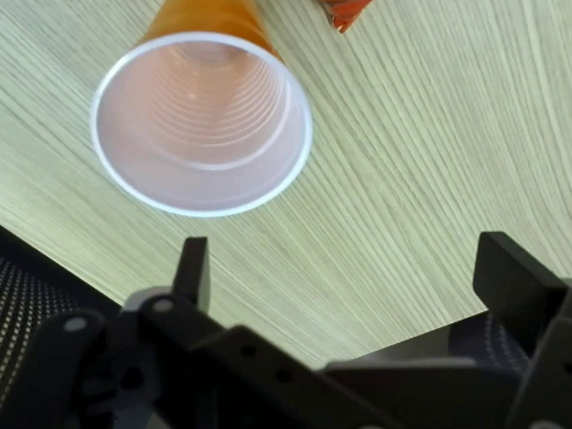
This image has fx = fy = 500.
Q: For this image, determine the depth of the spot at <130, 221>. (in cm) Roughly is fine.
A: Its depth is about 40 centimetres.
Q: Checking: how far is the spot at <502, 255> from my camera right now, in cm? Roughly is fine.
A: Around 15 centimetres.
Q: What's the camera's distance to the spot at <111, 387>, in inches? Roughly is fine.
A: Roughly 4 inches from the viewpoint.
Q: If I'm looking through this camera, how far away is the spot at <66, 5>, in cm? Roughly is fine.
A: It's 27 centimetres away.
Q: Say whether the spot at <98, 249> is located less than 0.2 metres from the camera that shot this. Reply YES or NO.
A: NO
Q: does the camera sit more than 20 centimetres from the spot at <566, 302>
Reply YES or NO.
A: NO
